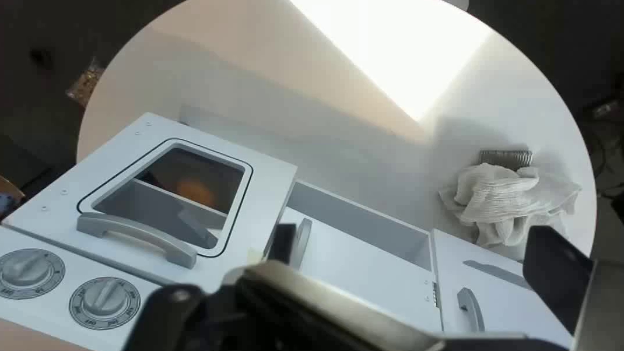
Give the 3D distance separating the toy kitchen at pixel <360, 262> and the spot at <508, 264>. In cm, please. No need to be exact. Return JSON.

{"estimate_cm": 30}

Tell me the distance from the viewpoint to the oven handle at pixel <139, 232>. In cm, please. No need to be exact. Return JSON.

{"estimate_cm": 44}

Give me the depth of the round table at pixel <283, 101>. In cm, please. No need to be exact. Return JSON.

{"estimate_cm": 70}

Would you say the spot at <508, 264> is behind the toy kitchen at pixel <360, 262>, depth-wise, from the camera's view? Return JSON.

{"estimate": true}

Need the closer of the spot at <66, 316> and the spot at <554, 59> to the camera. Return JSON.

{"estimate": "spot at <66, 316>"}

